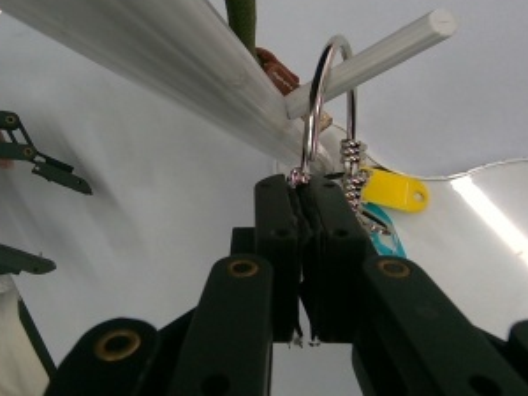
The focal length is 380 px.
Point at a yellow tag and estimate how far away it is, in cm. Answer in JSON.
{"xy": [395, 189], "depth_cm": 21.9}
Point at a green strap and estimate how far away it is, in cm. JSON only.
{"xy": [236, 9], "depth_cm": 8.4}
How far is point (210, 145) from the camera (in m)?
0.281
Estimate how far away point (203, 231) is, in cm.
27.8
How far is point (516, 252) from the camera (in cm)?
20.9
